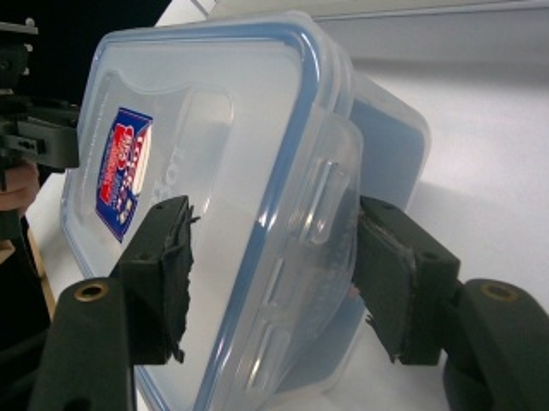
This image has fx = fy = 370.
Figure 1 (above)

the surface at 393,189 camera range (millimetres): 116
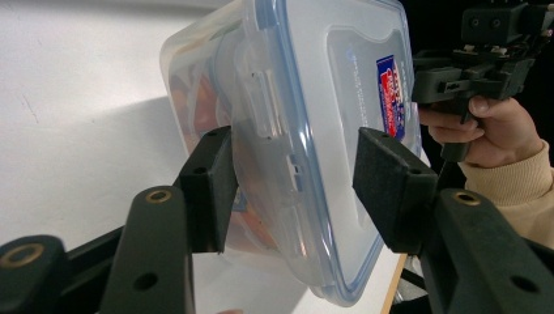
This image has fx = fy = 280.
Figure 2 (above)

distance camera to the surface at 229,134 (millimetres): 102
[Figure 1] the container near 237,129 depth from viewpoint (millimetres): 100
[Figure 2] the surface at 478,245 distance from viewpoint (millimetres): 53
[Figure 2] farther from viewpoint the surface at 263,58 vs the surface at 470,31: surface at 470,31
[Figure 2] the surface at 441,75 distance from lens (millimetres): 209
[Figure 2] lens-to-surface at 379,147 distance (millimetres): 87
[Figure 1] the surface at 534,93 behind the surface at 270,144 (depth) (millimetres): 67
